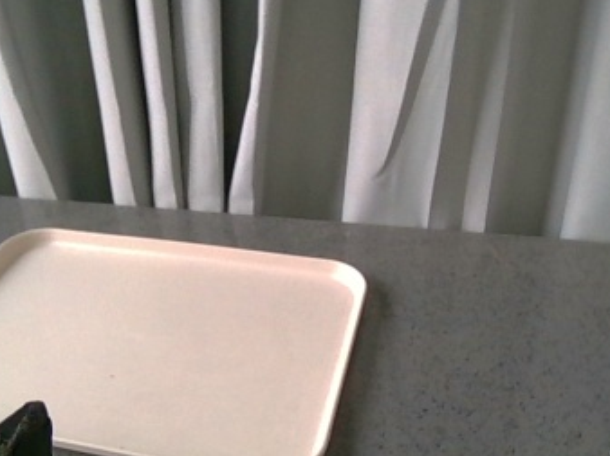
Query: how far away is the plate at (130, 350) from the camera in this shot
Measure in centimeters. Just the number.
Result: 49.3
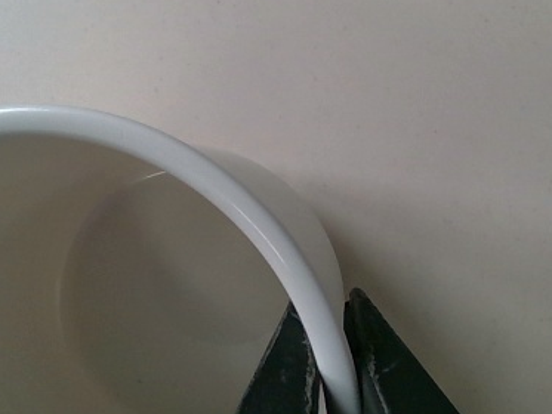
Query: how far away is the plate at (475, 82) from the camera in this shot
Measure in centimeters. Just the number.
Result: 17.4
